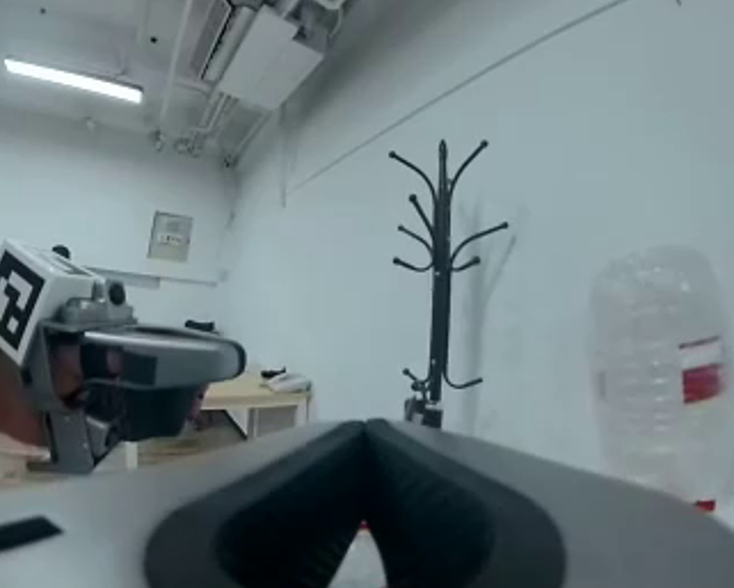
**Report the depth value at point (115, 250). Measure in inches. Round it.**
It's roughly 133 inches from the lens.

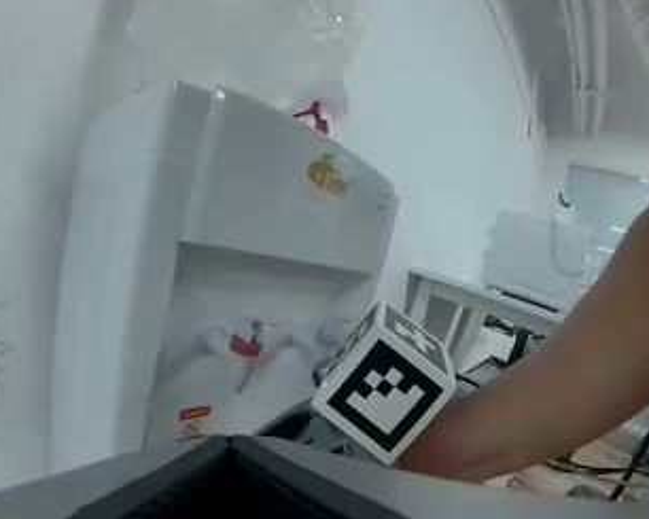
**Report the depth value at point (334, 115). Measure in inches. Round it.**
It's roughly 13 inches from the lens.

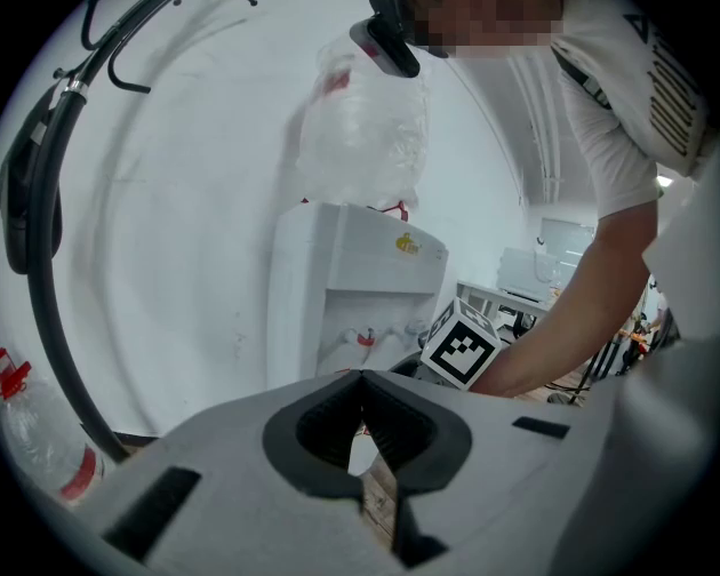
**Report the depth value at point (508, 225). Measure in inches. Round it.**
It's roughly 61 inches from the lens.

